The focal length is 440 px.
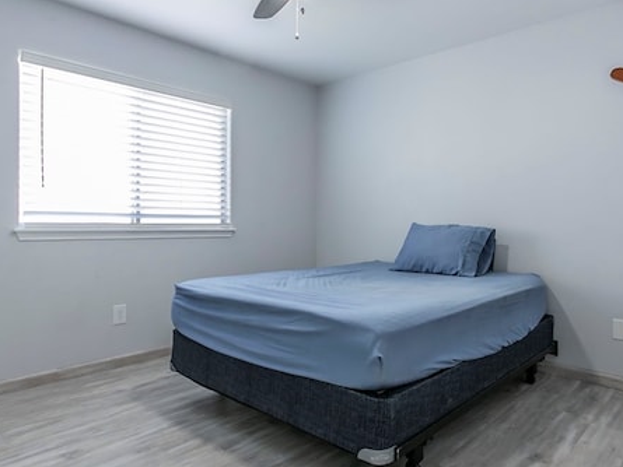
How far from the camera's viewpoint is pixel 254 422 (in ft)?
7.34

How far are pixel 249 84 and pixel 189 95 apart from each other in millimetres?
633

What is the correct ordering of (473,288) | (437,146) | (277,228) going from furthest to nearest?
(277,228)
(437,146)
(473,288)

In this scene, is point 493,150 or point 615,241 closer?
point 615,241

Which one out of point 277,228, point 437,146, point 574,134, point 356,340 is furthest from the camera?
point 277,228

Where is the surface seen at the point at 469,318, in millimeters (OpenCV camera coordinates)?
(734, 392, 2005)

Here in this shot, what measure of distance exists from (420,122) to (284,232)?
1616 mm

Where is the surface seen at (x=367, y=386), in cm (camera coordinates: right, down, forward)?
(20, 55, 157)

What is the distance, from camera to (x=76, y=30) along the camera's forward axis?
292 centimetres

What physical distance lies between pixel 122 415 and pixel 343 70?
324 cm

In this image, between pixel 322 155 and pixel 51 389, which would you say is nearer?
pixel 51 389

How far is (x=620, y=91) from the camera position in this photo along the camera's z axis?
8.60 feet

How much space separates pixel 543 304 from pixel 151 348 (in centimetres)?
278

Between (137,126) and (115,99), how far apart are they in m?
0.23

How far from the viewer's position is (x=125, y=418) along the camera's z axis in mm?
2303

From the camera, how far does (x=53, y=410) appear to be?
2.40m

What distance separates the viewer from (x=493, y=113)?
3.22 m

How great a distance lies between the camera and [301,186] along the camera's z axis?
4.40 meters

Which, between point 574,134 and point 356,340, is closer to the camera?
point 356,340

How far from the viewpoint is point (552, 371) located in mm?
2922

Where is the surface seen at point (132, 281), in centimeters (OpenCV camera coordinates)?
(-129, 35, 322)

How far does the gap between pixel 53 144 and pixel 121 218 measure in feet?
2.08

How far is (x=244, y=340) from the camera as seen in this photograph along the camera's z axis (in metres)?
2.05
